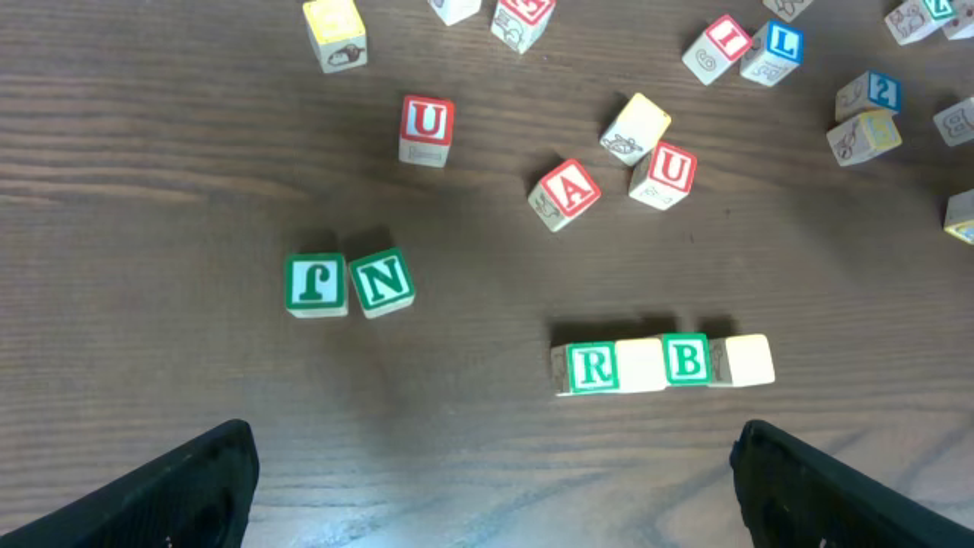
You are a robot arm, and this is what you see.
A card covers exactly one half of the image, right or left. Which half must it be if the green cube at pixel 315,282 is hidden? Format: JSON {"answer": "left"}
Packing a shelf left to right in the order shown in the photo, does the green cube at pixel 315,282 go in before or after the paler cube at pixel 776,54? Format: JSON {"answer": "before"}
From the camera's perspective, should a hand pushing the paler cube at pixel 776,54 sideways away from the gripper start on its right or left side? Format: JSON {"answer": "left"}
